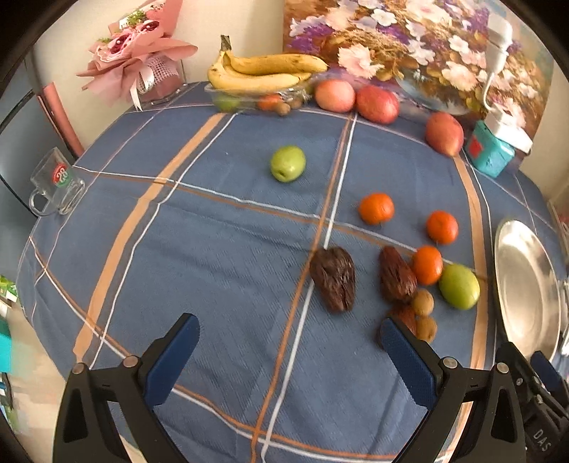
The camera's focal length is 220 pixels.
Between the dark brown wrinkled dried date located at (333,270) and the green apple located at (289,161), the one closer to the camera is the dark brown wrinkled dried date.
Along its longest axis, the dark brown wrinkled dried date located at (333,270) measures 5.2 cm.
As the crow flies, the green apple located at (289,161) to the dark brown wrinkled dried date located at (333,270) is 13.2 cm.
